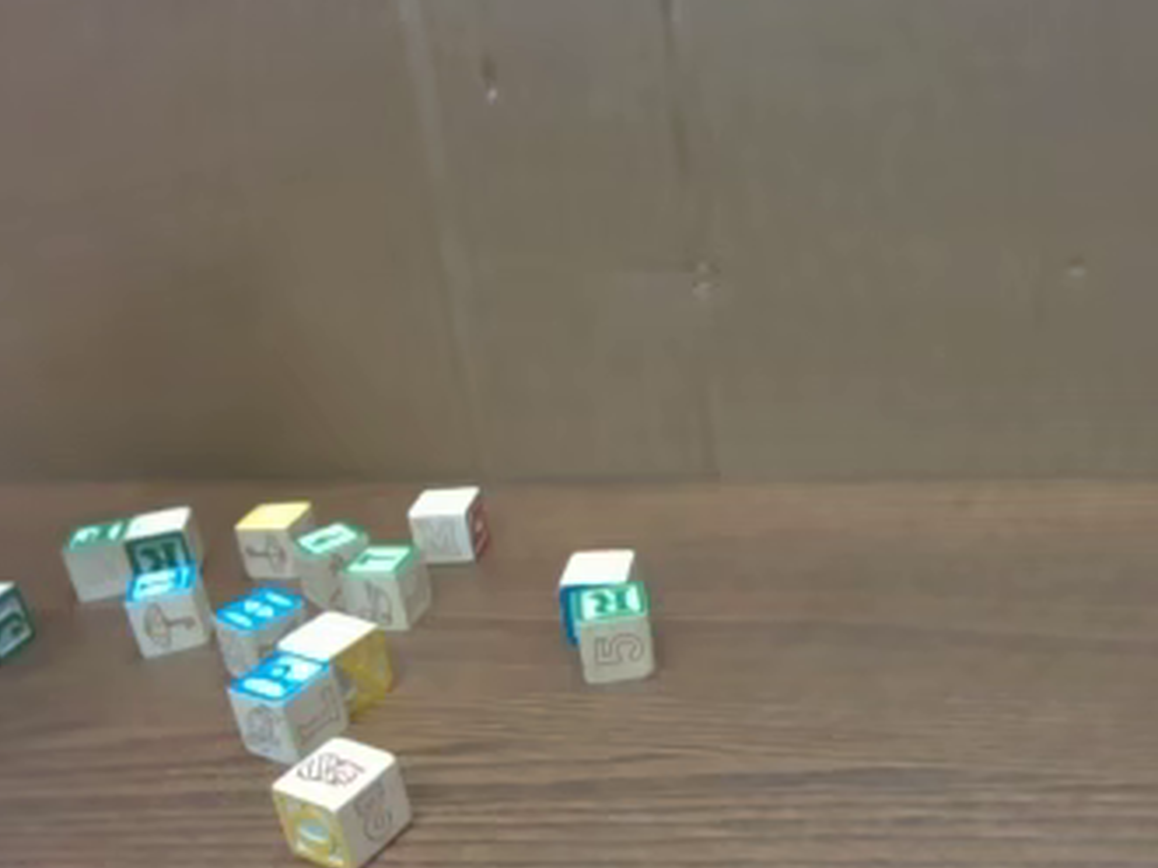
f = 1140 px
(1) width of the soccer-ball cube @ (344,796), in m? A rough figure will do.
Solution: 0.04 m
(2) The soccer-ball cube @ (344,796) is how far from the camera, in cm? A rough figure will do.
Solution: 38 cm
